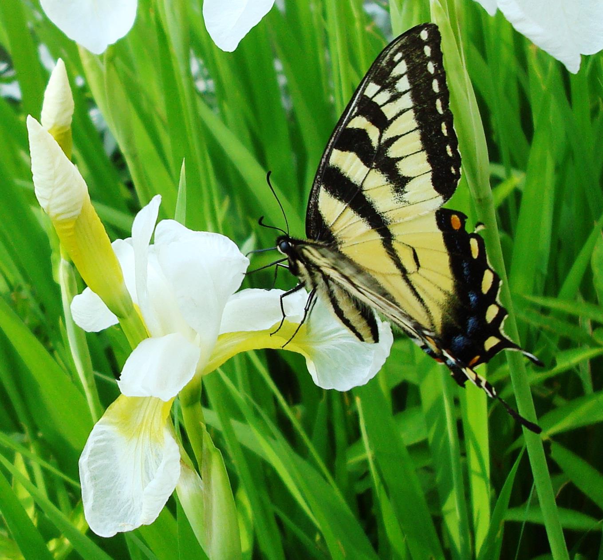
Seen from the camera, the white iris flower at <187, 351> lies at a depth of 8.0 inches.
The white iris flower at <187, 351> is roughly 2.4 inches across.
The estimated depth of the pale yellow bud at <76, 220> from the camera is 7.9 inches.
